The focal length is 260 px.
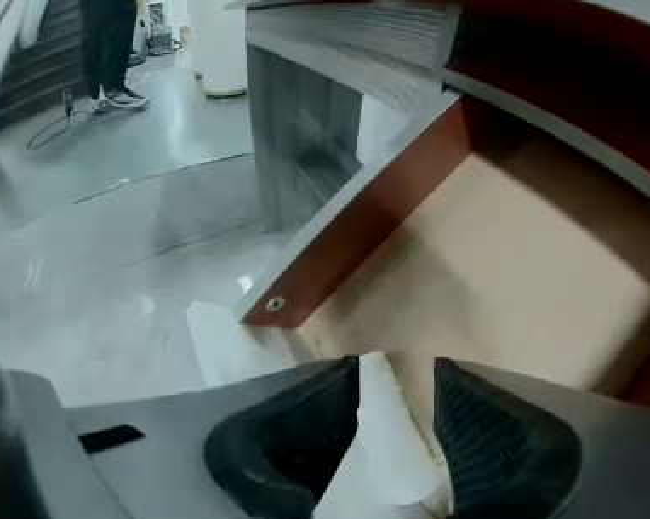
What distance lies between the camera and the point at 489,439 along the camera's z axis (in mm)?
62

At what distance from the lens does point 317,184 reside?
74.3cm

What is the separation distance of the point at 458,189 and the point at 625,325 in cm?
13.5

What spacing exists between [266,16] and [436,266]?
48.2 centimetres

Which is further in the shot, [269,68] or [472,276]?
[269,68]

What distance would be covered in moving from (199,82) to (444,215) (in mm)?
1965

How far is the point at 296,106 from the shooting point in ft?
2.110

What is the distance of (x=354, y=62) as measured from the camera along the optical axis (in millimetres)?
182

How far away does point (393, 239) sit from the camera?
0.172m

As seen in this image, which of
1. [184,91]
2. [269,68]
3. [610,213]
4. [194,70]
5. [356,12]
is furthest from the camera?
[194,70]

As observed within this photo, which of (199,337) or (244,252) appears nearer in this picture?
(199,337)

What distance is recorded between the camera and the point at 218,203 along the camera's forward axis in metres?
0.850

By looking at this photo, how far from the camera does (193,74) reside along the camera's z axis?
1.658 meters

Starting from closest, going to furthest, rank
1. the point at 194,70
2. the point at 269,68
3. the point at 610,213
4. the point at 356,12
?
the point at 610,213, the point at 356,12, the point at 269,68, the point at 194,70

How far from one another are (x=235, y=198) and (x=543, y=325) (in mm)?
896

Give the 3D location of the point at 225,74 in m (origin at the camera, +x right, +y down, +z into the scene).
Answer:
(-0.563, -0.920, 1.150)

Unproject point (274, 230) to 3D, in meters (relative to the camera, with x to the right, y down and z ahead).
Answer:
(-0.179, -0.100, 0.930)

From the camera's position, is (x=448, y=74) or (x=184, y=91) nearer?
(x=448, y=74)

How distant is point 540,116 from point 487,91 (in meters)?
0.031

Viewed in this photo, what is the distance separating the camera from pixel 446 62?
0.353ft

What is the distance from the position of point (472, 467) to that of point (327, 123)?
805 mm

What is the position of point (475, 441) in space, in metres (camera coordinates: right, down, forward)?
(0.048, 0.066, 0.070)

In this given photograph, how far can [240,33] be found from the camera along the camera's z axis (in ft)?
3.389
